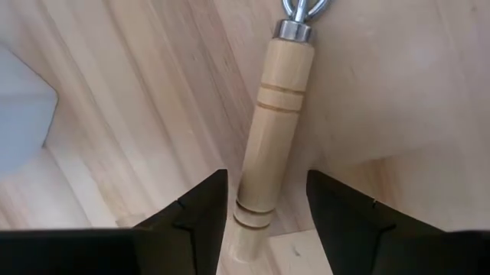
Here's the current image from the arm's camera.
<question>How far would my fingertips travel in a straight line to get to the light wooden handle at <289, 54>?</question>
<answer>5 cm</answer>
